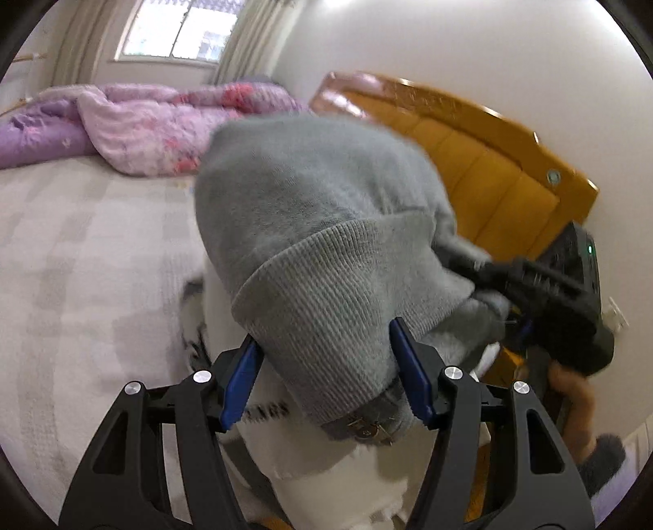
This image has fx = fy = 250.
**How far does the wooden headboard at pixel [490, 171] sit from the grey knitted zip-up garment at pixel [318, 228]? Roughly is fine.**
That's roughly 92 centimetres.

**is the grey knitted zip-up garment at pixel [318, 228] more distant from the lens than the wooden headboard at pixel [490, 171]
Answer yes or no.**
no

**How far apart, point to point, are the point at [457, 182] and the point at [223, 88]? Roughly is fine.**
Best guess: 93 centimetres.

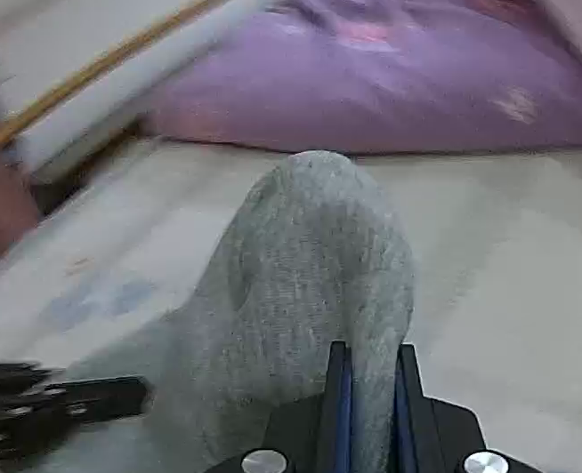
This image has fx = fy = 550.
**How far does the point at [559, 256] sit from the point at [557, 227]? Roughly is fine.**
That's roughly 4 centimetres.

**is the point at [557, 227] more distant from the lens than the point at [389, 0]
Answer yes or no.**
no

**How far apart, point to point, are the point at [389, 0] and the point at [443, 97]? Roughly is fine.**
Best guess: 36 centimetres.

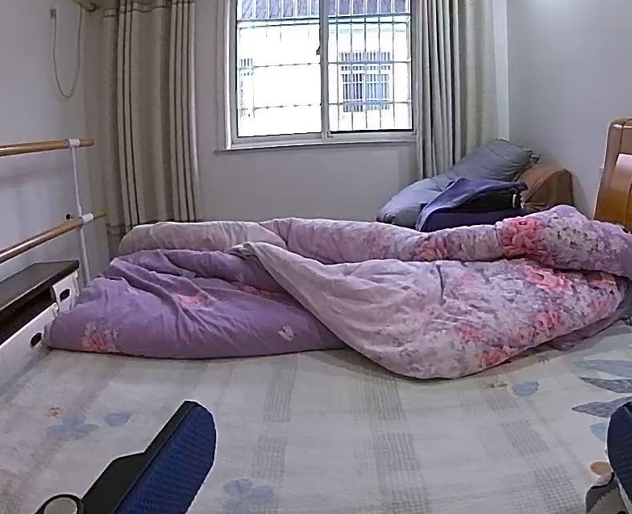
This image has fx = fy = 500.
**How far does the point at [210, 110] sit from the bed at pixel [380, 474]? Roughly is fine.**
That's roughly 309 centimetres.

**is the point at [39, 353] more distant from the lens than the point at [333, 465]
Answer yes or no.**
yes

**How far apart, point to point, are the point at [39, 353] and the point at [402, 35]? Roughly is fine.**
Best guess: 320 centimetres.

